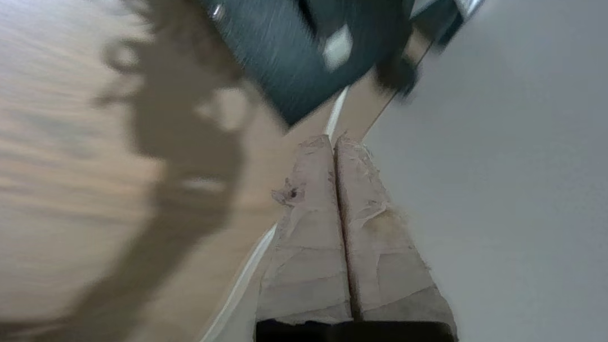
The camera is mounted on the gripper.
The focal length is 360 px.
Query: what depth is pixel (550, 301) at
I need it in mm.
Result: 382
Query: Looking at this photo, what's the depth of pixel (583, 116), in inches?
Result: 16.1
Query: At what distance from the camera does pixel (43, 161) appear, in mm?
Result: 433
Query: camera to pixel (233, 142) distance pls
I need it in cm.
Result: 53.9
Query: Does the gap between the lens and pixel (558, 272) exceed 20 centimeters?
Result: Yes
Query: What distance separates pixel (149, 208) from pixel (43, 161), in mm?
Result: 147
